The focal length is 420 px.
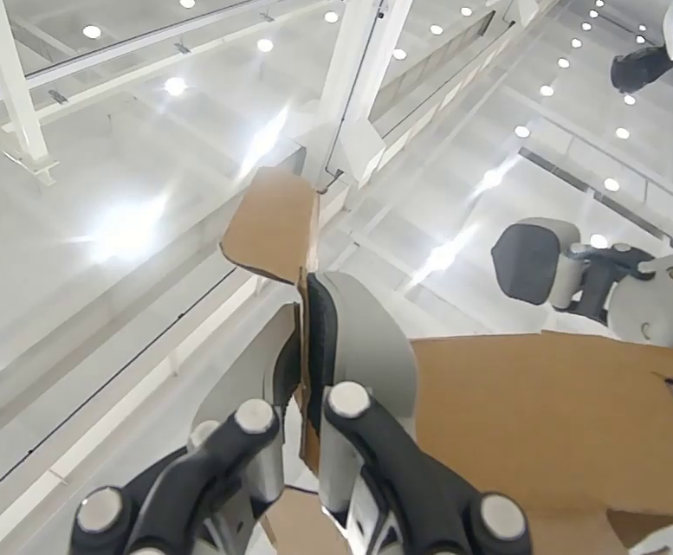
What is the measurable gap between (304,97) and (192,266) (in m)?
2.63

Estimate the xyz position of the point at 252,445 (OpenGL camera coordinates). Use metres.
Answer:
(-0.015, -0.033, -0.078)

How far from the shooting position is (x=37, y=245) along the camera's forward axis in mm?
3579

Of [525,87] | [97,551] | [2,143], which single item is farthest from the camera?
[525,87]

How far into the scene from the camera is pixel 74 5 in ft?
14.63

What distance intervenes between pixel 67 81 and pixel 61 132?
1.629ft

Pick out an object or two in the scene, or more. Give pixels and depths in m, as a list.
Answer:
- carton [546,427]: 0.148 m

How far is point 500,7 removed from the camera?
269.01 inches

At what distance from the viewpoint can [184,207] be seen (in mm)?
4302

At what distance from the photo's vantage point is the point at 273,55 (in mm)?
5504

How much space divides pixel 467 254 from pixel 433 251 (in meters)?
0.39

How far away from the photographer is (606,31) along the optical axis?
24.020 feet

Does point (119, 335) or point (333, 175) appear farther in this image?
point (333, 175)

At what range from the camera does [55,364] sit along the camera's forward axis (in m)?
3.62

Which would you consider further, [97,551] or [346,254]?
[346,254]

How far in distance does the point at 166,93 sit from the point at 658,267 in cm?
536.7

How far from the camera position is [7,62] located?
2870 mm

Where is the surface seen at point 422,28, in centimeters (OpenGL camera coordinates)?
(132.4, 373.8, -646.2)
